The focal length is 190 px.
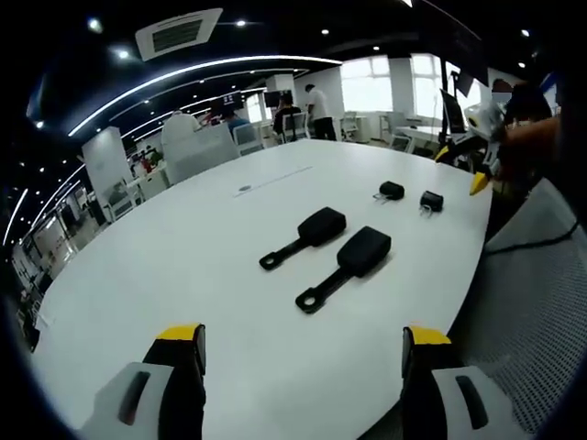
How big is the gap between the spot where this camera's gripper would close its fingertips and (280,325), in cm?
10.8

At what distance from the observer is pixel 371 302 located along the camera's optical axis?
0.706 feet

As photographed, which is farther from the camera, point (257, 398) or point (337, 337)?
point (337, 337)

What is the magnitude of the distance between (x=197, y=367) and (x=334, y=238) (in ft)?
0.928

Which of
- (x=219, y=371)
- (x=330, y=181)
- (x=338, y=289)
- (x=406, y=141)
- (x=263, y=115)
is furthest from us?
(x=263, y=115)

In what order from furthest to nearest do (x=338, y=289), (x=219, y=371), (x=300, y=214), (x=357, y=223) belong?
(x=300, y=214) → (x=357, y=223) → (x=338, y=289) → (x=219, y=371)

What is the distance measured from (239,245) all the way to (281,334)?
0.641 ft

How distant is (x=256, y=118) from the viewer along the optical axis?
4902 mm

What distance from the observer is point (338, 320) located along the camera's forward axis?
0.668 ft

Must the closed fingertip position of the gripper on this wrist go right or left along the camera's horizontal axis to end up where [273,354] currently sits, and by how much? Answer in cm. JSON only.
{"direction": "left", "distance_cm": 3.5}

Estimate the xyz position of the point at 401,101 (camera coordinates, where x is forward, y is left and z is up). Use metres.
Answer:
(3.074, -2.114, 2.895)

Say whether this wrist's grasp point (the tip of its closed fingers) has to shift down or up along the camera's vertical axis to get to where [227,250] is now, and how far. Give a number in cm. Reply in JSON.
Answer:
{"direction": "up", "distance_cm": 3.0}

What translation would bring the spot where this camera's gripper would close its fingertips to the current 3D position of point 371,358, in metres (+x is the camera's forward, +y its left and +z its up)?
(0.044, -0.065, -0.067)

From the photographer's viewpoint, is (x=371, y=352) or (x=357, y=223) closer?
(x=371, y=352)

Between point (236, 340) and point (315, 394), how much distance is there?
0.110 meters

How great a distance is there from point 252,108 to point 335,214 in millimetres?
6142

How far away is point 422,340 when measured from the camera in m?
0.073

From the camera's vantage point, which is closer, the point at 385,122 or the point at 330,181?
the point at 330,181

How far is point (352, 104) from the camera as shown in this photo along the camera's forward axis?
3.937m

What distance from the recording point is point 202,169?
3.334 feet

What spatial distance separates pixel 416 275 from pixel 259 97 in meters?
6.382

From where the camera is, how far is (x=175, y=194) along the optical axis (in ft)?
2.287

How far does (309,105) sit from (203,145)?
102.23 inches

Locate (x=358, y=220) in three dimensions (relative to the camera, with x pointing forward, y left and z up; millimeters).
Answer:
(358, -103, 27)

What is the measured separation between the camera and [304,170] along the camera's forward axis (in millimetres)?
641

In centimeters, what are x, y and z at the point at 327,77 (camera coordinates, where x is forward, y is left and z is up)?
(400.6, -66.7, 432.1)

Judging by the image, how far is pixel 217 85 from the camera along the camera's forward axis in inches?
164.19
